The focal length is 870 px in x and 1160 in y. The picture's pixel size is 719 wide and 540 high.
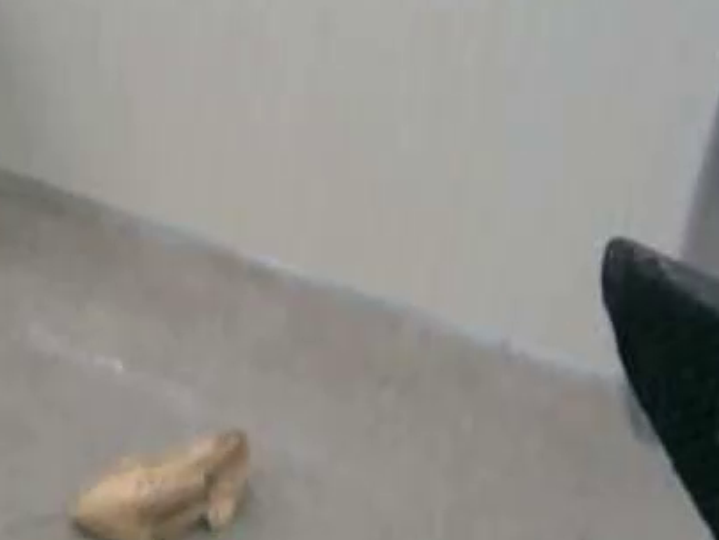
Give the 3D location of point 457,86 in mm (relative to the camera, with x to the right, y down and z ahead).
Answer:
(141, -207, 1384)

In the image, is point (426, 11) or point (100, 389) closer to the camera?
point (100, 389)

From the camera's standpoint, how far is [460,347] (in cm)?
141.7

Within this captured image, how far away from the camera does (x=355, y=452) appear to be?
3.556 feet

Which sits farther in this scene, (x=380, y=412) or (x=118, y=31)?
(x=118, y=31)

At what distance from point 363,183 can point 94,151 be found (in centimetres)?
45.3

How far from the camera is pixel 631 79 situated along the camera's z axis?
136.8 cm

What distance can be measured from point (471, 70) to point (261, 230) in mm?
375

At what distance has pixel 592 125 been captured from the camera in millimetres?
1386

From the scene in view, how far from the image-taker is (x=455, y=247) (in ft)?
4.723

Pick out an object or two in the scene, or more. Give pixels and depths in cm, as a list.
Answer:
- crumpled tan paper bag (165, 489): 82.4 cm

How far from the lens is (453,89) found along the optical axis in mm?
1387

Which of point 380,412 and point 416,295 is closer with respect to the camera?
point 380,412

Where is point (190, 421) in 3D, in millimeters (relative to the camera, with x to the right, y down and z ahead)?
(-199, 136, 1027)

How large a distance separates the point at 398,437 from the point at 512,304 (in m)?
0.385

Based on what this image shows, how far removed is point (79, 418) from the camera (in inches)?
37.99

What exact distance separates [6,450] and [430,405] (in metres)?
0.584

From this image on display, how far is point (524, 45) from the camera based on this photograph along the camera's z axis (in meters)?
1.367
